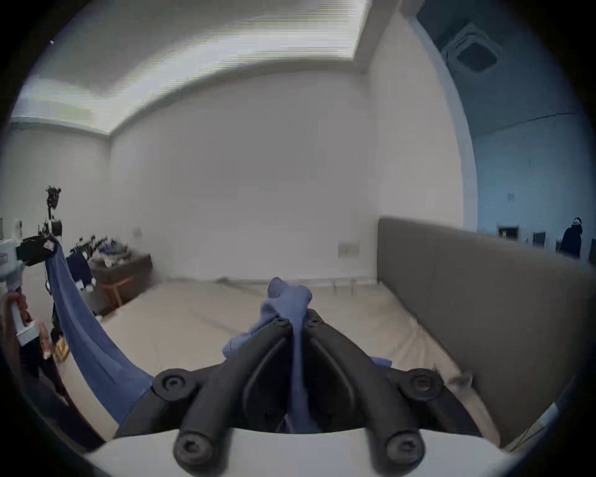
Tell me the distance from the camera to the point at (x=148, y=211).
A: 0.90 m
B: 1.44 m
B
What's the 3D distance the point at (x=302, y=142) to the point at (x=265, y=197)?
A: 0.53 m
B: 1.29 m
C: 0.83 m
A
Could you estimate how far the point at (x=347, y=256) is from the camera?
A: 2.94 m
B: 1.37 m
B
How far into the scene is the point at (x=265, y=197), counting from the camera?
A: 2.90 m
B: 1.35 m
B
How far does the point at (x=226, y=290) lie from the point of view of this shot?
A: 2.39 m
B: 1.35 m
C: 7.43 m
D: 4.21 m
B
